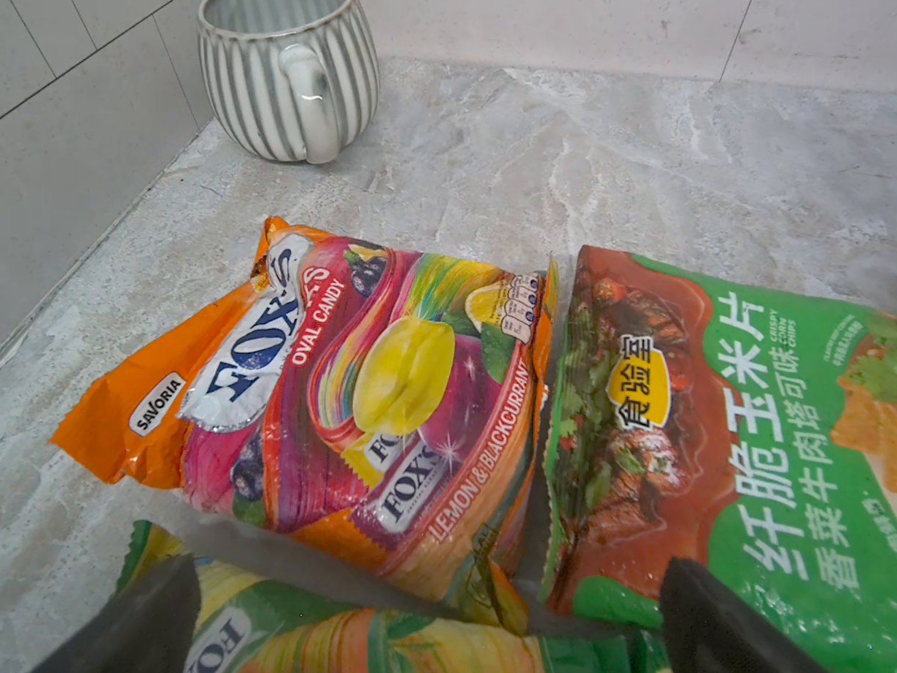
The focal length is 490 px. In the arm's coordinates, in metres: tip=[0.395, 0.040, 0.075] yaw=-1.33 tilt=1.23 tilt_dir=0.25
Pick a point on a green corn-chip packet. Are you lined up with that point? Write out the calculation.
Green corn-chip packet: pixel (774, 441)
Going straight down, the gripper lands at: (429, 636)
Offset right in the picture ≈ 0.107 m
Offset up in the picture ≈ 0.045 m
Picture right, in the arm's axes = (cos(yaw), sin(yaw)) = (cos(-1.33), sin(-1.33)) = (0.238, -0.971)
Picture up, in the arm's axes = (-sin(yaw), cos(yaw)) = (0.971, 0.238)
Move = offset right * picture right + offset up * picture up = 0.107 * (0.238, -0.971) + 0.045 * (0.971, 0.238) = (0.069, -0.093) m
New position = tip + move = (0.395, 0.040) + (0.069, -0.093) = (0.464, -0.053) m
Length of the move = sqrt(0.069^2 + (-0.093)^2) = 0.116 m
Lined up (within 0.02 m)? 0.116 >= 0.02, so no
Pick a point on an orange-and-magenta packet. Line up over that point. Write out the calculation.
Orange-and-magenta packet: pixel (343, 396)
Going straight down, the gripper lands at: (429, 636)
Offset right in the picture ≈ -0.027 m
Offset up in the picture ≈ 0.061 m
Picture right, in the arm's axes = (cos(yaw), sin(yaw)) = (cos(-1.33), sin(-1.33)) = (0.238, -0.971)
Picture up, in the arm's axes = (-sin(yaw), cos(yaw)) = (0.971, 0.238)
Move = offset right * picture right + offset up * picture up = -0.027 * (0.238, -0.971) + 0.061 * (0.971, 0.238) = (0.053, 0.041) m
New position = tip + move = (0.395, 0.040) + (0.053, 0.041) = (0.448, 0.081) m
Length of the move = sqrt(0.053^2 + 0.041^2) = 0.067 m
Lined up to begin with (within 0.02 m)? 0.067 >= 0.02, so no
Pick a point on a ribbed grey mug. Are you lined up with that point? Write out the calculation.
Ribbed grey mug: pixel (289, 63)
Going straight down, the gripper lands at: (429, 636)
Offset right in the picture ≈ -0.066 m
Offset up in the picture ≈ 0.223 m
Picture right, in the arm's axes = (cos(yaw), sin(yaw)) = (cos(-1.33), sin(-1.33)) = (0.238, -0.971)
Picture up, in the arm's axes = (-sin(yaw), cos(yaw)) = (0.971, 0.238)
Move = offset right * picture right + offset up * picture up = -0.066 * (0.238, -0.971) + 0.223 * (0.971, 0.238) = (0.201, 0.117) m
New position = tip + move = (0.395, 0.040) + (0.201, 0.117) = (0.596, 0.157) m
Length of the move = sqrt(0.201^2 + 0.117^2) = 0.233 m
Lined up (within 0.02 m)? 0.233 >= 0.02, so no
